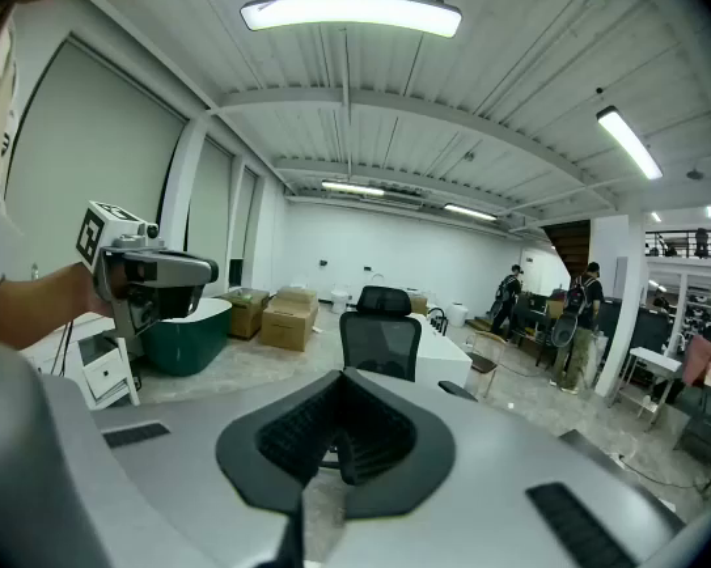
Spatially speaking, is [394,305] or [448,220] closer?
[394,305]

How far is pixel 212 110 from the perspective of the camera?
1455mm

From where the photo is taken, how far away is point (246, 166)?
2891 millimetres

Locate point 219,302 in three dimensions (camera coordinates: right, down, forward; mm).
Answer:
(-1628, 241, 2084)

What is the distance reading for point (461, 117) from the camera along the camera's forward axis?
148.1 centimetres

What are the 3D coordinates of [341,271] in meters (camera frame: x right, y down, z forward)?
(-0.365, -0.315, 5.011)

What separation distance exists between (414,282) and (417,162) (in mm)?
2980

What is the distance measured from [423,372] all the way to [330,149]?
3287 mm

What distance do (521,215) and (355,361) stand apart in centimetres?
450.8

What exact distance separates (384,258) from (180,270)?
493.5 cm

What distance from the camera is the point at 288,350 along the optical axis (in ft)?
7.970

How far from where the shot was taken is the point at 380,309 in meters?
1.266

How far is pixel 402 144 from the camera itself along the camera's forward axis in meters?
2.381

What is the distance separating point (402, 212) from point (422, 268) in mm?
1529

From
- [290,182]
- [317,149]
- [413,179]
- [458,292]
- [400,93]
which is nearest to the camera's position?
[400,93]

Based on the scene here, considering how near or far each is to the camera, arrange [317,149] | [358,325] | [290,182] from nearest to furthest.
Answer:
[358,325]
[317,149]
[290,182]

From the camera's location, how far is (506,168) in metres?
2.273

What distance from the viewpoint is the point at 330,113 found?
6.078 ft

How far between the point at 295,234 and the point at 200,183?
2954 millimetres

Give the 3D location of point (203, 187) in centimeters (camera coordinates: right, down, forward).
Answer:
(-196.6, -124.2, 201.0)

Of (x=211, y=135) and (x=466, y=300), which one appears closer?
(x=211, y=135)

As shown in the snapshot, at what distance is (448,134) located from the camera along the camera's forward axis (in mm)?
1924

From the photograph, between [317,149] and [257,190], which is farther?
[257,190]
